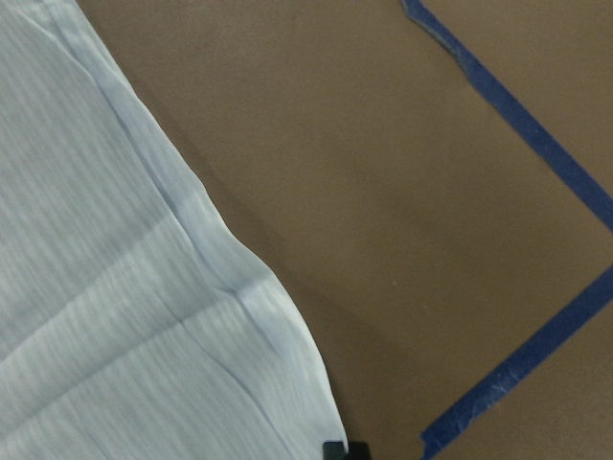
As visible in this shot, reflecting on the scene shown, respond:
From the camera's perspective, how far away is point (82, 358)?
0.606 feet

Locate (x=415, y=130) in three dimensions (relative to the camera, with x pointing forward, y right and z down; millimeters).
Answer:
(192, 47, -42)

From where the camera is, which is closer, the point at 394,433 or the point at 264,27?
the point at 394,433

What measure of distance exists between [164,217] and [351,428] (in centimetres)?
11.7

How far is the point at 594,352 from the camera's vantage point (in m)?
0.175

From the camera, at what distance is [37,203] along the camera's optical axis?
19.7 centimetres

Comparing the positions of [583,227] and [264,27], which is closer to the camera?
[583,227]

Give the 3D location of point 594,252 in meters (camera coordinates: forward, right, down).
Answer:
(0.181, 0.117, 0.010)

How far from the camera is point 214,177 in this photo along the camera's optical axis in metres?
0.195

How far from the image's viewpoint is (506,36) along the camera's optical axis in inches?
7.70

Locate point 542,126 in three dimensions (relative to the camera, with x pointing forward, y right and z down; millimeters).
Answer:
(189, 100, -44)

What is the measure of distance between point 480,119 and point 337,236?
0.262 feet

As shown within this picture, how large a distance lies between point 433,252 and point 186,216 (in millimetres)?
105

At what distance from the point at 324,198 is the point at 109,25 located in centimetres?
13.1

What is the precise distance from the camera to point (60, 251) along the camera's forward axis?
193 millimetres

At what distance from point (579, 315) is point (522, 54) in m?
0.114

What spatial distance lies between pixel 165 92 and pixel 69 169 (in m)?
0.055

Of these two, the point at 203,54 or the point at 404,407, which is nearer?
the point at 404,407

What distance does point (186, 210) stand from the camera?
18.9 cm

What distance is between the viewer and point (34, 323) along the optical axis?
0.188 m

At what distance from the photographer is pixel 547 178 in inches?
7.33
